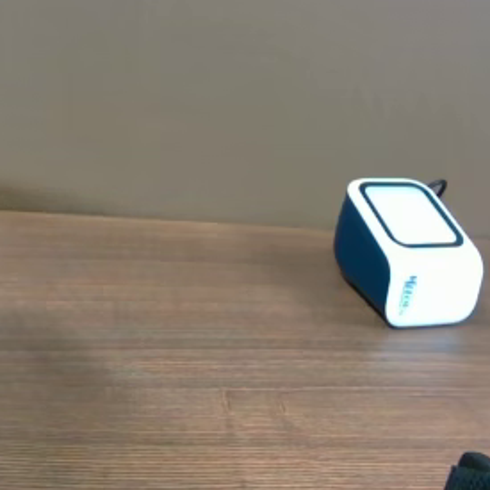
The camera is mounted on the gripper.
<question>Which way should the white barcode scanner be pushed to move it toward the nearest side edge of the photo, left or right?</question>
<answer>right</answer>
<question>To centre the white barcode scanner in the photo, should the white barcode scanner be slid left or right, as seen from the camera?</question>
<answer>left</answer>
